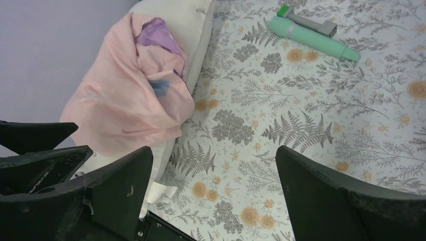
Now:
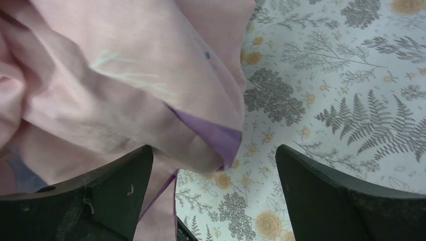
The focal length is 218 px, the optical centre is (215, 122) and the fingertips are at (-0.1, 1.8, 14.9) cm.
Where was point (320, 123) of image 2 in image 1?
[265, 138]
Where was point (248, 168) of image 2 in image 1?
[227, 181]
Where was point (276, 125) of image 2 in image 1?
[238, 146]
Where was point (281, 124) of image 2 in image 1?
[241, 145]
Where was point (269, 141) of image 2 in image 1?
[236, 159]
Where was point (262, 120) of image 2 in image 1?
[229, 145]
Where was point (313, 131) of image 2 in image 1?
[262, 144]
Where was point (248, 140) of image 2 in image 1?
[222, 161]
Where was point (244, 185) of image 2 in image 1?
[227, 193]
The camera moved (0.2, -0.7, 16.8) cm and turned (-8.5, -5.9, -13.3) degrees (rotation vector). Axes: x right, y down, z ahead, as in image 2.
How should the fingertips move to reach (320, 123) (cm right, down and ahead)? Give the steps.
Same point in image 1: (265, 138)
Lens distortion: small
Without the rotation = (265, 138) rotated by (8.5, 5.9, 13.3) degrees = (287, 120)
Parallax in x = 287 - 320 = -33 px
Pixels from centre = 287 - 215 = 72 px
Depth = (focal length * move right - pixels from centre * move ahead) / parallax = (218 * 0.2 - 72 * 16.8) / (-33) = (43.6 - 1209.6) / (-33) = -1166 / (-33) = 35.3 cm
Right of the camera: about 17.2 cm
Down from the camera: about 0.1 cm
Offset = (right, down, depth) - fingertips = (17.2, 0.1, 35.3) - (-0.1, 1.8, 14.9) = (17.3, -1.7, 20.4) cm
Would closing now pinch that exact spot? no
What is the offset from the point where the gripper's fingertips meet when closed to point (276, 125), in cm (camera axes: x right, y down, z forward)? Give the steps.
Same point in image 1: (238, 146)
Lens distortion: small
Without the rotation = (238, 146) rotated by (8.5, 5.9, 13.3) degrees = (258, 121)
Parallax in x = 258 - 276 = -18 px
Pixels from centre = 258 - 215 = 43 px
Depth = (focal length * move right - pixels from centre * move ahead) / parallax = (218 * 0.2 - 43 * 16.8) / (-18) = (43.6 - 722.4) / (-18) = -678.8 / (-18) = 37.7 cm
Right of the camera = (x - centre x) * depth / focal length = (276 - 215) * 37.7 / 218 = 10.5 cm
Down from the camera = (y - centre y) * depth / focal length = (125 - 122) * 37.7 / 218 = 0.5 cm
Offset = (right, down, depth) - fingertips = (10.5, 0.5, 37.7) - (-0.1, 1.8, 14.9) = (10.6, -1.3, 22.8) cm
Would closing now pinch that exact spot? no
